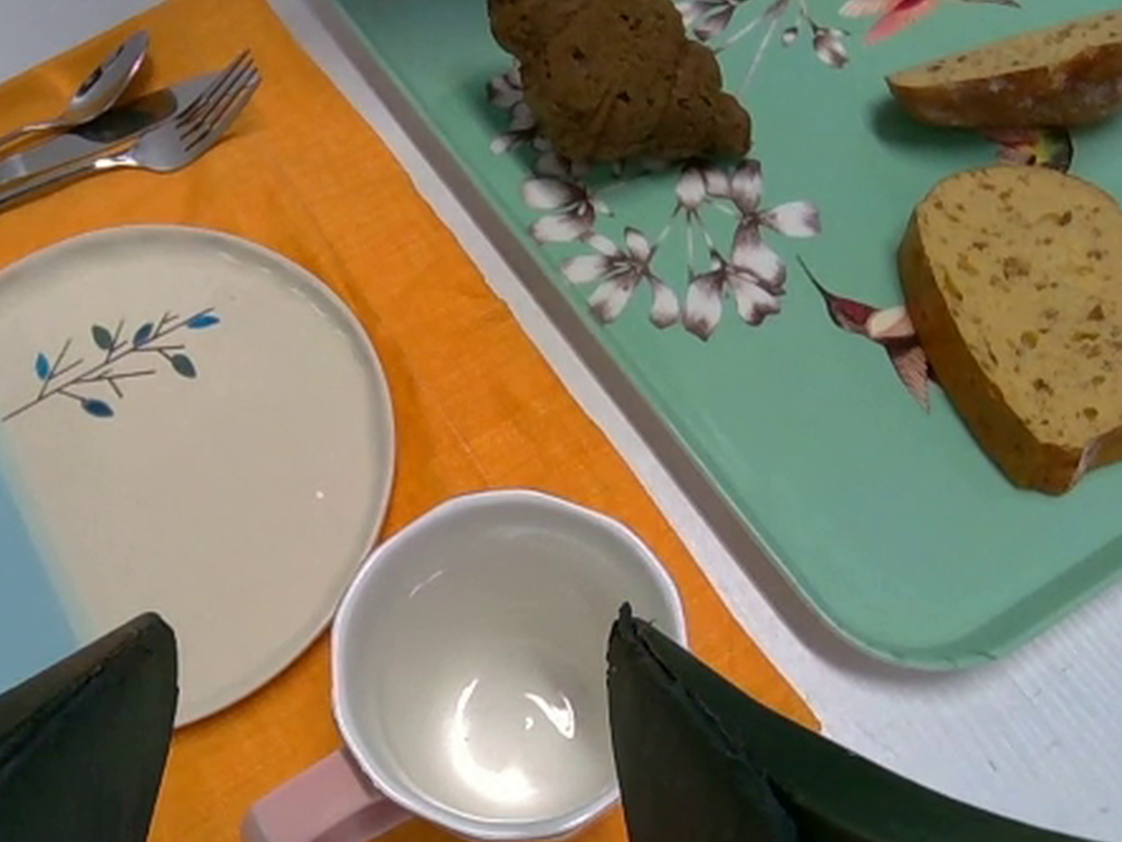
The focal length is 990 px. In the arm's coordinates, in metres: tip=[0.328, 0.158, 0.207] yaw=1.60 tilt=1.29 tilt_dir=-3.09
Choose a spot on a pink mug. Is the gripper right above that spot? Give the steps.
Pink mug: pixel (473, 623)
Going straight down, the gripper lands at: (455, 799)
Offset right in the picture ≈ 0.007 m
Offset up in the picture ≈ 0.046 m
Picture right, in the arm's axes = (cos(yaw), sin(yaw)) = (cos(1.60), sin(1.60)) = (-0.029, 1.000)
Picture up, in the arm's axes = (-sin(yaw), cos(yaw)) = (-1.000, -0.029)
Move = offset right × picture right + offset up × picture up = 0.007 × (-0.029, 1.000) + 0.046 × (-1.000, -0.029) = (-0.046, 0.006) m
New position = tip + move = (0.328, 0.158) + (-0.046, 0.006) = (0.282, 0.164) m
Distance to move = √((-0.046)² + 0.006²) = 0.046 m
Lined up (within 0.02 m)? 0.046 ≥ 0.02, so no
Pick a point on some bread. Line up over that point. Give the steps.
Bread: pixel (1070, 350)
Going straight down, the gripper lands at: (455, 799)
Offset right in the picture ≈ 0.209 m
Offset up in the picture ≈ 0.144 m
Picture right, in the arm's axes = (cos(yaw), sin(yaw)) = (cos(1.60), sin(1.60)) = (-0.029, 1.000)
Picture up, in the arm's axes = (-sin(yaw), cos(yaw)) = (-1.000, -0.029)
Move = offset right × picture right + offset up × picture up = 0.209 × (-0.029, 1.000) + 0.144 × (-1.000, -0.029) = (-0.150, 0.205) m
New position = tip + move = (0.328, 0.158) + (-0.150, 0.205) = (0.178, 0.363) m
Distance to move = √((-0.150)² + 0.205²) = 0.254 m
Lined up to begin with (within 0.02 m)? 0.254 ≥ 0.02, so no
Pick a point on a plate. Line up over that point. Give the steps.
Plate: pixel (142, 426)
Going straight down, the gripper lands at: (455, 799)
Offset right in the picture ≈ -0.119 m
Offset up in the picture ≈ 0.142 m
Picture right, in the arm's axes = (cos(yaw), sin(yaw)) = (cos(1.60), sin(1.60)) = (-0.029, 1.000)
Picture up, in the arm's axes = (-sin(yaw), cos(yaw)) = (-1.000, -0.029)
Move = offset right × picture right + offset up × picture up = -0.119 × (-0.029, 1.000) + 0.142 × (-1.000, -0.029) = (-0.139, -0.123) m
New position = tip + move = (0.328, 0.158) + (-0.139, -0.123) = (0.189, 0.035) m
Distance to move = √((-0.139)² + (-0.123)²) = 0.186 m
Lined up to begin with (within 0.02 m)? 0.186 ≥ 0.02, so no
